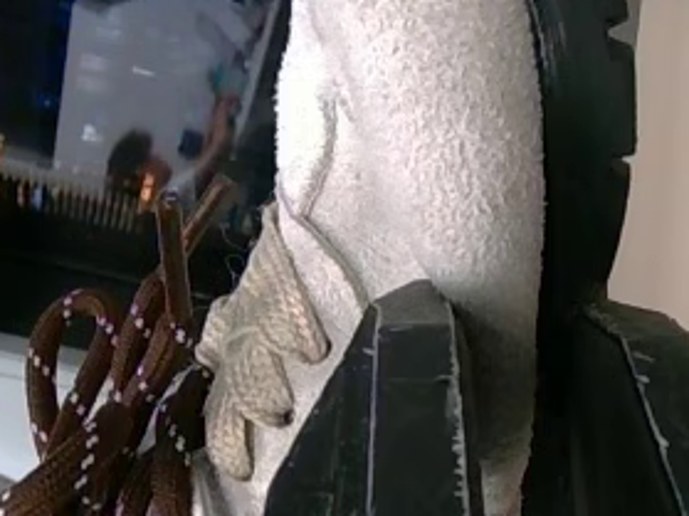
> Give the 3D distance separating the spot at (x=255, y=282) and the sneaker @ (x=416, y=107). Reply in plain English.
The vector from the spot at (x=255, y=282) to the sneaker @ (x=416, y=107) has a length of 51 mm.
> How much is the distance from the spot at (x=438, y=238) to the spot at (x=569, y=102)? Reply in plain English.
The estimated distance from the spot at (x=569, y=102) to the spot at (x=438, y=238) is 17 mm.
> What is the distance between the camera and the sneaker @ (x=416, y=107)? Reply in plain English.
The estimated depth of the sneaker @ (x=416, y=107) from the camera is 90 mm.
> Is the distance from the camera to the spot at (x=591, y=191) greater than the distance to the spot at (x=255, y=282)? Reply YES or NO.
NO
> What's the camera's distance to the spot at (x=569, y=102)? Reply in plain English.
The spot at (x=569, y=102) is at a depth of 89 mm.
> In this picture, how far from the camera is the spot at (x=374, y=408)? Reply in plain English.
The depth of the spot at (x=374, y=408) is 73 mm.
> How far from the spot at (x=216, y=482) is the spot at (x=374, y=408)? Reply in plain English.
The Euclidean distance from the spot at (x=374, y=408) to the spot at (x=216, y=482) measures 73 mm.
